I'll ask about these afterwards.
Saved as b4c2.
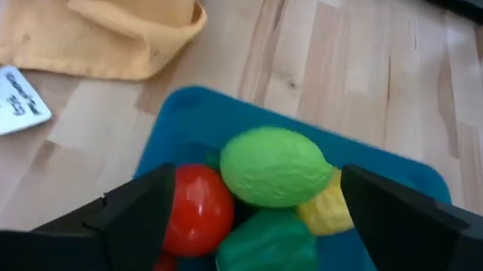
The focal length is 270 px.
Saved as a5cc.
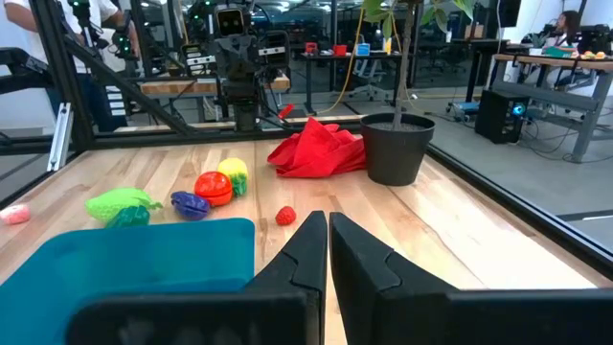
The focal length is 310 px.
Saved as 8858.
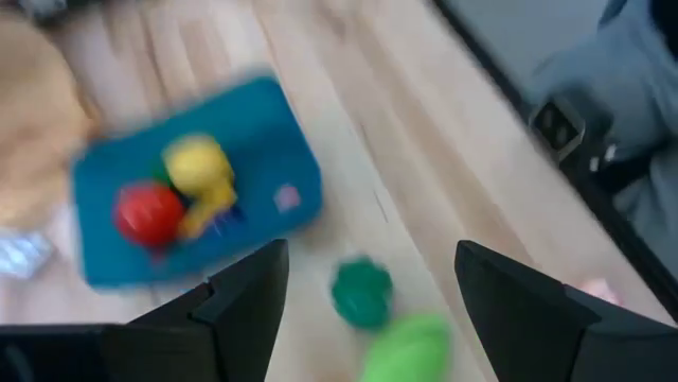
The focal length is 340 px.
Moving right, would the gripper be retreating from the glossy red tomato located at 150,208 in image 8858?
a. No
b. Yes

b

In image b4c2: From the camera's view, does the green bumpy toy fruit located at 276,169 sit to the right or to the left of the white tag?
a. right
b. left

a

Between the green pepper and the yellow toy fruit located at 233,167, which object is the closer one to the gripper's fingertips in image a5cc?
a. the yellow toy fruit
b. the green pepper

b

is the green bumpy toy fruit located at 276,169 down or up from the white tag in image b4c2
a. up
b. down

b

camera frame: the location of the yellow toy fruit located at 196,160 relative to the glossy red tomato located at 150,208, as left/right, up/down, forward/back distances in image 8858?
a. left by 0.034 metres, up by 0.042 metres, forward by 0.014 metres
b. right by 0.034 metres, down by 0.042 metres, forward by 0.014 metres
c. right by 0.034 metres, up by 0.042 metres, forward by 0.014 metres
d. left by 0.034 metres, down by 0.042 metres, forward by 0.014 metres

c

